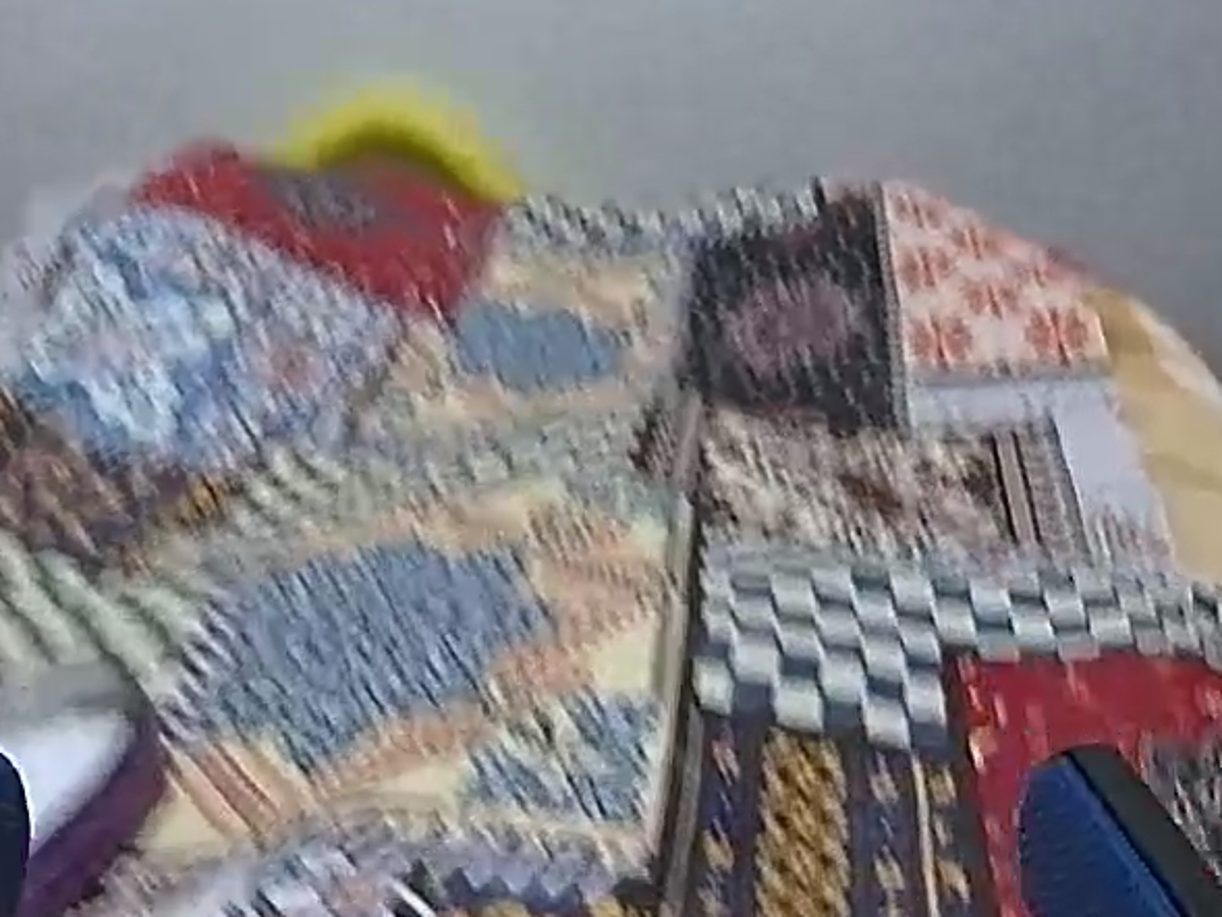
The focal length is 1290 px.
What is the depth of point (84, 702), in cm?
39.6
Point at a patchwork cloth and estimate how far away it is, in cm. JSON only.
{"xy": [407, 245], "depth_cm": 89.3}
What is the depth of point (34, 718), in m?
0.397
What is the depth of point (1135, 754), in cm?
35.7
